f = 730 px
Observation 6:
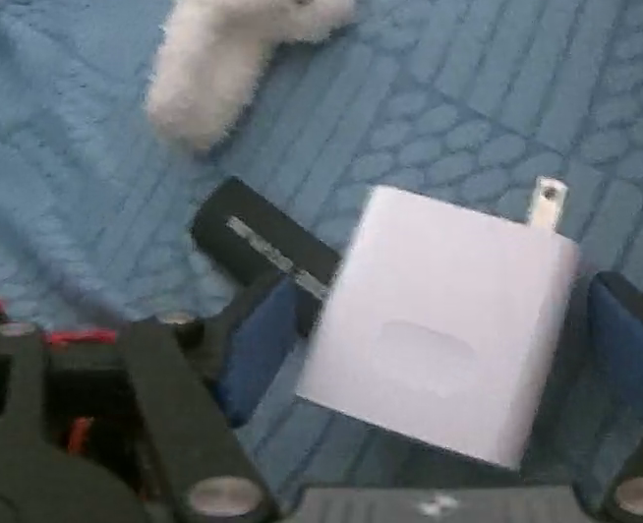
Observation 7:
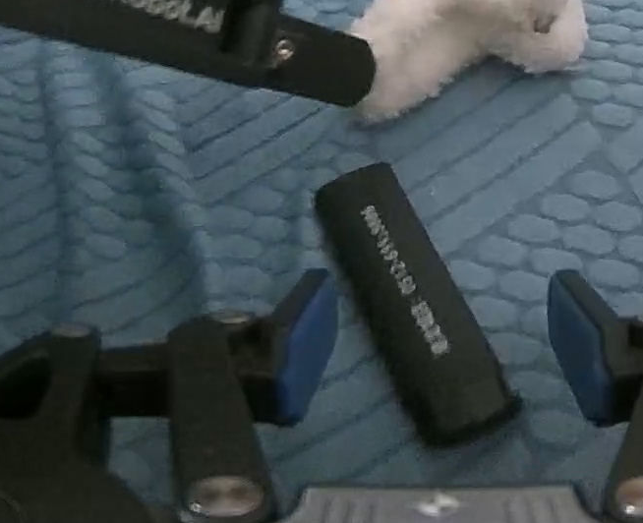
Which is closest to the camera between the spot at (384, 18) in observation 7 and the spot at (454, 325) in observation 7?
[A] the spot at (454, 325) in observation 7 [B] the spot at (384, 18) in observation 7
A
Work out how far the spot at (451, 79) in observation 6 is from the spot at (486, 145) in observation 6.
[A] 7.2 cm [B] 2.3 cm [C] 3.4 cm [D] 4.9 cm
C
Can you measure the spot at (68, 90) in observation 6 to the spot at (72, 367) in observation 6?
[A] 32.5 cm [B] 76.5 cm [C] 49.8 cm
A
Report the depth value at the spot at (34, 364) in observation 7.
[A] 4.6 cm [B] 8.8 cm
B
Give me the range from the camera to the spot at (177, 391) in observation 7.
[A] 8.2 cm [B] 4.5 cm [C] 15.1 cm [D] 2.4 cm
A
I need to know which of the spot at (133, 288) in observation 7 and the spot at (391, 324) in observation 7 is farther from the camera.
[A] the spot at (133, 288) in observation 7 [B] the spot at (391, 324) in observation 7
A
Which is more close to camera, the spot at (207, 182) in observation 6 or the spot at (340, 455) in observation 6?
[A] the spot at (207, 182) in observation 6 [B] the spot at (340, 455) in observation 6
B
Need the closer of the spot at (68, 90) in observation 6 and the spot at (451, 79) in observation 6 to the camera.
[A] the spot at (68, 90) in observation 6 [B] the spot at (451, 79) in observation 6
B
